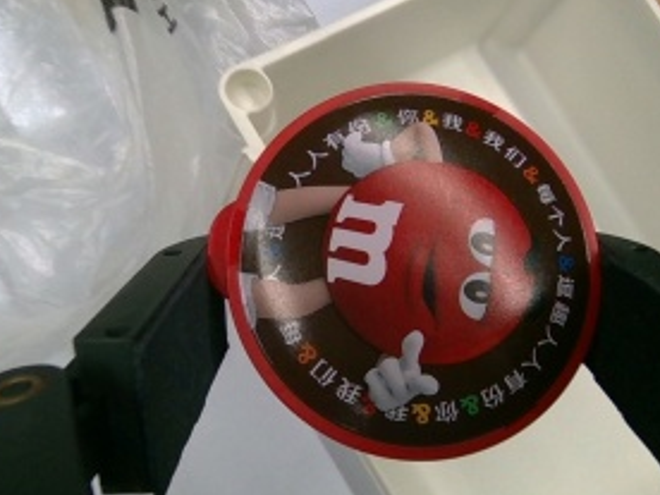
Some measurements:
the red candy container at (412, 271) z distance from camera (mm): 84
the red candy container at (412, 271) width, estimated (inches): 2.4
